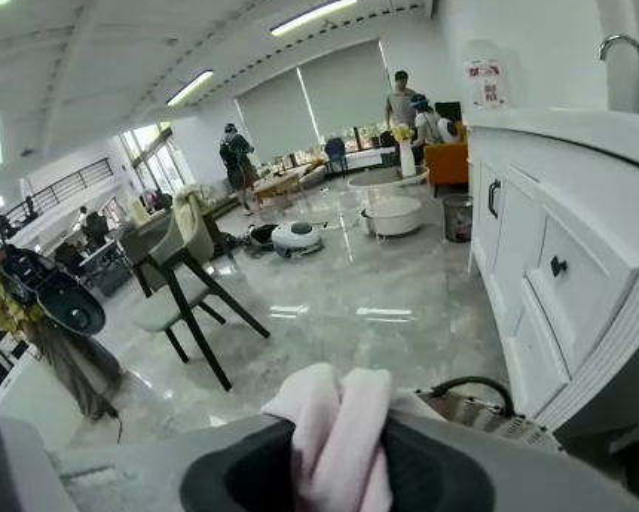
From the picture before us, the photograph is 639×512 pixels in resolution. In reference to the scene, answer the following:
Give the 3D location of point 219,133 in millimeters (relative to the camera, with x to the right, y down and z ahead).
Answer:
(-2419, -3015, 5087)

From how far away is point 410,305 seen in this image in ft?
3.420

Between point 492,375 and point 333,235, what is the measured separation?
169.1 centimetres

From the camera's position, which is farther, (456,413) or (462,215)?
(462,215)

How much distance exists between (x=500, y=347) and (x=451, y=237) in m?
0.934

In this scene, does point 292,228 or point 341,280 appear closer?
point 341,280

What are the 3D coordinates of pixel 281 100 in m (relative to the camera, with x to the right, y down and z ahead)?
(-0.865, -3.469, 4.652)

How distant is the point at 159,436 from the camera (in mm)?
747

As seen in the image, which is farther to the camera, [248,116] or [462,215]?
[248,116]

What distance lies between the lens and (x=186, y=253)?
804 mm

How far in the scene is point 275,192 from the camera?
3.255 metres

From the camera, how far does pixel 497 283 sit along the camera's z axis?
2.132 feet

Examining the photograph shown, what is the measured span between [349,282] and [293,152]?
4744 millimetres

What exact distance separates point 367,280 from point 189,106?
553.7 cm

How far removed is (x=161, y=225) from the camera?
70.78 inches

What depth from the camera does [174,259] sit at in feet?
2.526

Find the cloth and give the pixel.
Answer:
[333,471]

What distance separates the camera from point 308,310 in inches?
49.56

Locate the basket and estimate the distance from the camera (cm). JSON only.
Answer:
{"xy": [488, 404], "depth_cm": 24.7}
